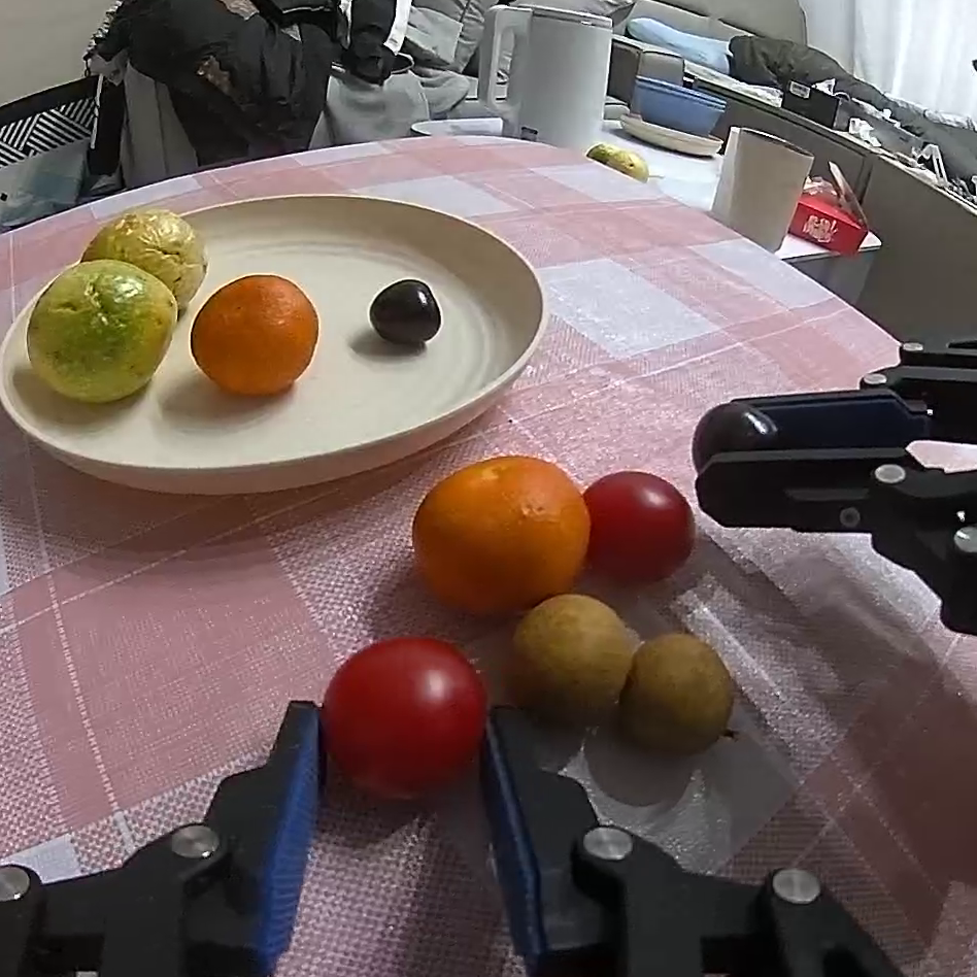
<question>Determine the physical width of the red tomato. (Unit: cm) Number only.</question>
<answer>3.0</answer>
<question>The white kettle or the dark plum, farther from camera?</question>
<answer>white kettle</answer>
